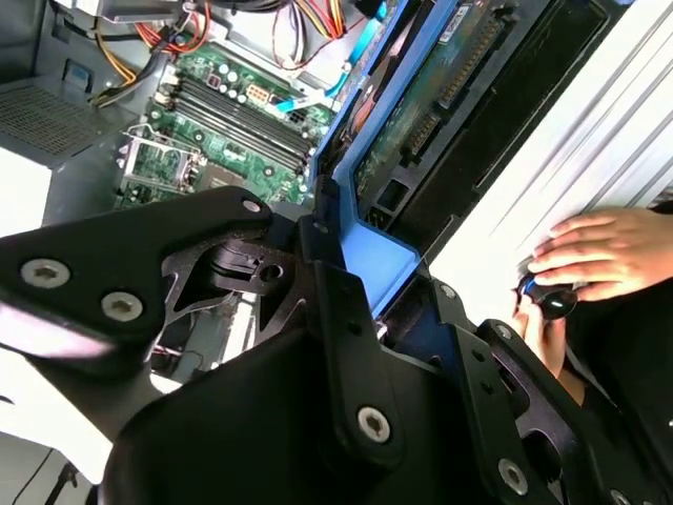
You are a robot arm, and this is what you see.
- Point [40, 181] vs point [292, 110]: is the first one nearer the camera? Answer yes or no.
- yes
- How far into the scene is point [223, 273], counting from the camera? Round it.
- ~11 cm
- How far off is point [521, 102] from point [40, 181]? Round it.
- ~30 cm
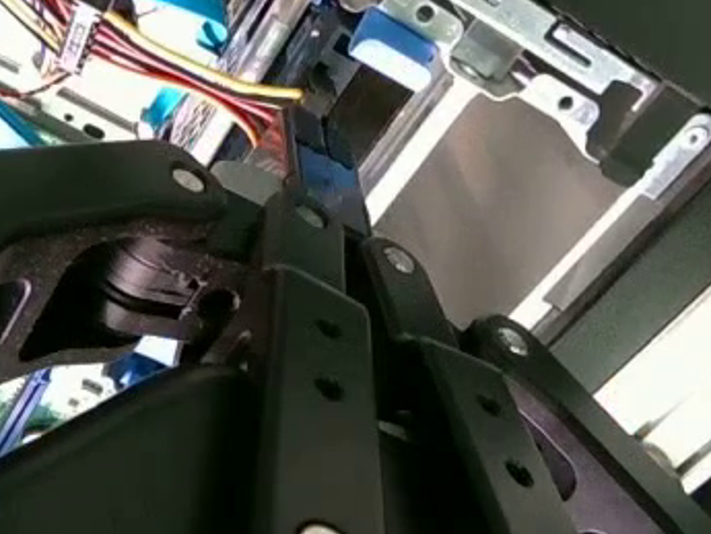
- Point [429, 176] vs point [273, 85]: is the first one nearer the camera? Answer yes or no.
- no
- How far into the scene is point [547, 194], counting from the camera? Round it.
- ~24 cm
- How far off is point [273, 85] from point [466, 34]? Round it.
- ~4 cm
